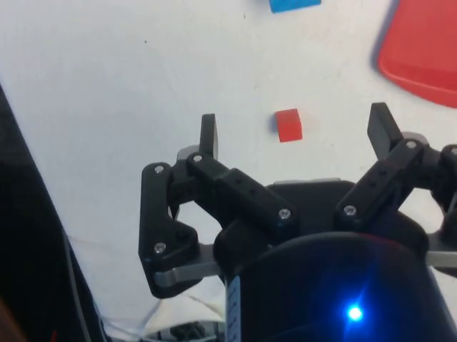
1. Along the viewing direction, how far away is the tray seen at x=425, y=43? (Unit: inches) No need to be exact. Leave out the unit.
20
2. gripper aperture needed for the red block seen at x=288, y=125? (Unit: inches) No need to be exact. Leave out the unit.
1
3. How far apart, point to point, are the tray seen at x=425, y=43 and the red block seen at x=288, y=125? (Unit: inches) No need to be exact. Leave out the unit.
7
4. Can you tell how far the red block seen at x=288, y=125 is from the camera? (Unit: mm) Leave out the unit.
547
